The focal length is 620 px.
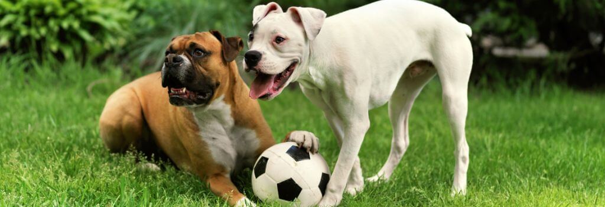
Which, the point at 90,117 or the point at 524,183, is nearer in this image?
the point at 524,183

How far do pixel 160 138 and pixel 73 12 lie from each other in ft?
13.2

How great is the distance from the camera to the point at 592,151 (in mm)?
4727

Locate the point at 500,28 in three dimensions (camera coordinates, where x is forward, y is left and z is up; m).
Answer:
(7.39, -2.35, 0.90)

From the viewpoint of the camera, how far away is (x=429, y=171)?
4.45 m

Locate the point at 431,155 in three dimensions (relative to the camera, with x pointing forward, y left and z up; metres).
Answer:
(4.95, -1.02, -0.42)

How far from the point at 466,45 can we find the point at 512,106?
343cm

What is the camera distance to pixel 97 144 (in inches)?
192

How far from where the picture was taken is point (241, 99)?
389 centimetres

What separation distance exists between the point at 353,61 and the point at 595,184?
1920 mm

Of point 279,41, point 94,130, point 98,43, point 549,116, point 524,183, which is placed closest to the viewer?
point 279,41

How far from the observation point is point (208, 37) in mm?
3715

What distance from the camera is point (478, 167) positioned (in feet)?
14.6

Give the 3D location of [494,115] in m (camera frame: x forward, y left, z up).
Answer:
(6.42, -1.98, -0.13)

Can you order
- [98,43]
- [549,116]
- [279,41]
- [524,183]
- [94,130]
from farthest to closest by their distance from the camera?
[98,43]
[549,116]
[94,130]
[524,183]
[279,41]

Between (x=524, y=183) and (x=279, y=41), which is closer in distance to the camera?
(x=279, y=41)

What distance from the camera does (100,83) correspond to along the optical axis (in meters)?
7.12

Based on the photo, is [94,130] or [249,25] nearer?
[94,130]

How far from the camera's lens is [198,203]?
11.5 feet

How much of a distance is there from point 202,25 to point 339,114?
4.97 meters

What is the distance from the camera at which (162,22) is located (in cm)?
834

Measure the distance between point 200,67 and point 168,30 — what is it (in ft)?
16.4

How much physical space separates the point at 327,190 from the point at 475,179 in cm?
125
